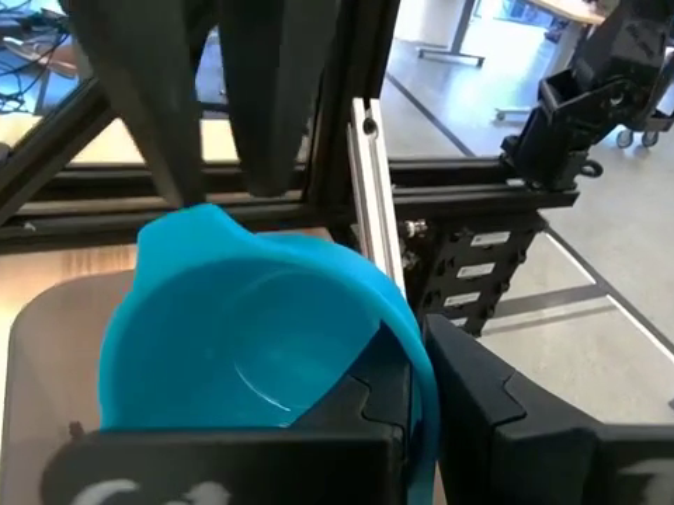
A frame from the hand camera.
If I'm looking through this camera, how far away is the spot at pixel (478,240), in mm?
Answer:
roughly 418 millimetres
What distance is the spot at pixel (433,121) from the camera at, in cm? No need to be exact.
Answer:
roughly 274 centimetres
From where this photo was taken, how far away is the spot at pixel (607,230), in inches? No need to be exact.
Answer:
roughly 82 inches
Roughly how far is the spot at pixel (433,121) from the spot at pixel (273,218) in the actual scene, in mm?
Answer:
roughly 2602 millimetres
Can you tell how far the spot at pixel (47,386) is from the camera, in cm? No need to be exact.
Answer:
roughly 17 centimetres
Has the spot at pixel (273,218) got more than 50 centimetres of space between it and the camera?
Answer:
nope
